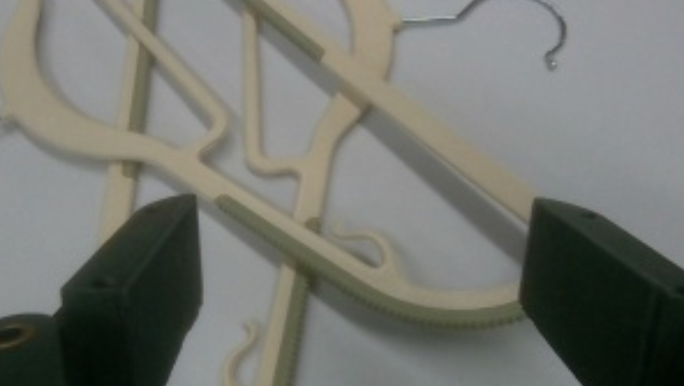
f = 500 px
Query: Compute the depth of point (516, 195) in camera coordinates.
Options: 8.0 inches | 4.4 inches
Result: 8.0 inches
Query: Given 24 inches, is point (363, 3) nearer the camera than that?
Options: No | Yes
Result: Yes
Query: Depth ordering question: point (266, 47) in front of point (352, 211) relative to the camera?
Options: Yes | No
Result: No
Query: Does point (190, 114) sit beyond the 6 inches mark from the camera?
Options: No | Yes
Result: Yes
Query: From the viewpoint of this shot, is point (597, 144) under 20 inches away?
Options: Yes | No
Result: Yes
